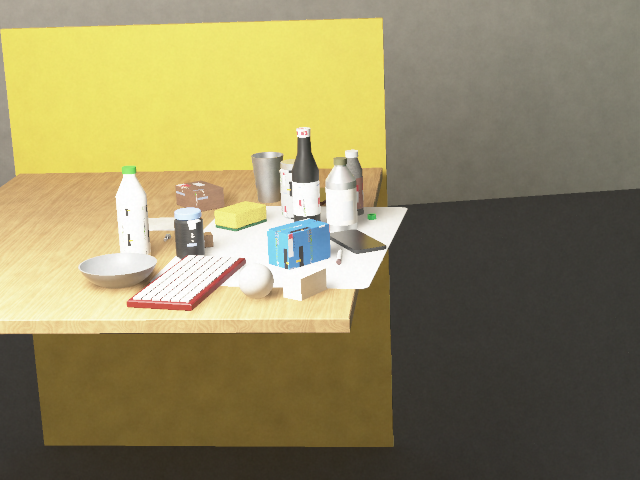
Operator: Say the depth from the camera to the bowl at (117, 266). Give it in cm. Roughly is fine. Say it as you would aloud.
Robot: Two hundred fifty-seven centimetres
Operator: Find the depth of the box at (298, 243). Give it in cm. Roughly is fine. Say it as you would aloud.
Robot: Two hundred fifty-seven centimetres
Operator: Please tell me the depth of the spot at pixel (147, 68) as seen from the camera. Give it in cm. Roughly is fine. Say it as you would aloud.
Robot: Three hundred forty-three centimetres
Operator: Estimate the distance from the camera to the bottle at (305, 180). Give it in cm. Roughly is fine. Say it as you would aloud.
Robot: Two hundred seventy-nine centimetres
